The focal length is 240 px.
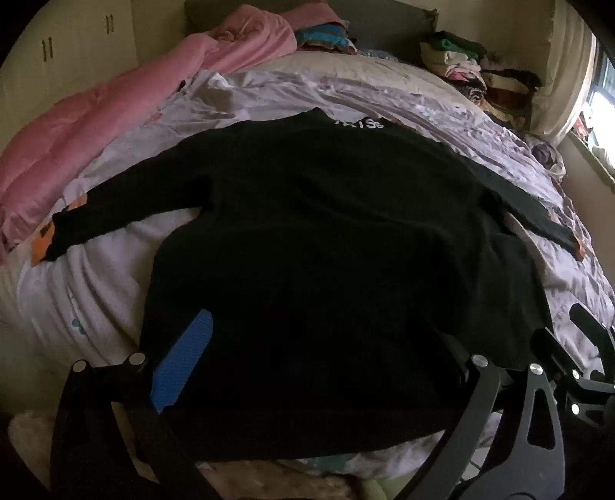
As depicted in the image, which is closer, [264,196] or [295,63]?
[264,196]

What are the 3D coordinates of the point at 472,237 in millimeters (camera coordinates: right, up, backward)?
(185, 9, -220)

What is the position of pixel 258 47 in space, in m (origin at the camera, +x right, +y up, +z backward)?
(-0.221, 0.896, -0.782)

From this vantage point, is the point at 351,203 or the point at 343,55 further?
the point at 343,55

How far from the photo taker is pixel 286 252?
188mm

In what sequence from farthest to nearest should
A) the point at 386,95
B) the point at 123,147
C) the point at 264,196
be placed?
1. the point at 386,95
2. the point at 123,147
3. the point at 264,196

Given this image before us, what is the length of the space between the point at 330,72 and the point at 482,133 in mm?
607

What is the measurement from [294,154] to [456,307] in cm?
24.5

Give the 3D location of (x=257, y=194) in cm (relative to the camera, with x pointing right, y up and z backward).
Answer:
(-5.1, 5.2, -23.4)

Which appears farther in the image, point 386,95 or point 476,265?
point 386,95

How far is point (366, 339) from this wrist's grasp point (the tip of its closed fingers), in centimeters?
6.0

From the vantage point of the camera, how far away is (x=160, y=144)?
0.318 meters

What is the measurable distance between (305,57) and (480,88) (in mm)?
1244

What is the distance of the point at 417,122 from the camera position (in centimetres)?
44.0

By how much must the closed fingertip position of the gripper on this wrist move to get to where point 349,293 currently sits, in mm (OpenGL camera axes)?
(32, -2, -46)

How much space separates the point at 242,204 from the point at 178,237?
0.241 feet

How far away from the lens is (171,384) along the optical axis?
2.45 inches

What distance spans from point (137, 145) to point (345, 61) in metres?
1.173

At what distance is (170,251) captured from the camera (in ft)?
0.523

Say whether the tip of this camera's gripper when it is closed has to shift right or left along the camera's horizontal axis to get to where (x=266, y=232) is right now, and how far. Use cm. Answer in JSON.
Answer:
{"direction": "left", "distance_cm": 3.4}

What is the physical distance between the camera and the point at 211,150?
28.3 cm

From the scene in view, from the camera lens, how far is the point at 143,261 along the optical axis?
0.598ft

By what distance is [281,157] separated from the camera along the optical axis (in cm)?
27.6

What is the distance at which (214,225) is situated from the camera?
0.635ft

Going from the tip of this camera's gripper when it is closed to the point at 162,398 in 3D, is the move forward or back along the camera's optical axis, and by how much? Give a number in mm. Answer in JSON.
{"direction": "back", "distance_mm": 77}

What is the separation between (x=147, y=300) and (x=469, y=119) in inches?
33.83

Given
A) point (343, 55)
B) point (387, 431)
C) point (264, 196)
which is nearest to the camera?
point (387, 431)
